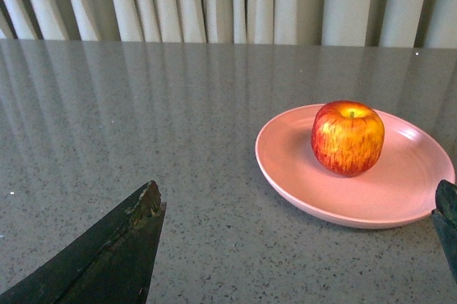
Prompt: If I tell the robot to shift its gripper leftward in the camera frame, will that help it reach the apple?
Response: No

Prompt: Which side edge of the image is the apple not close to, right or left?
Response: Left

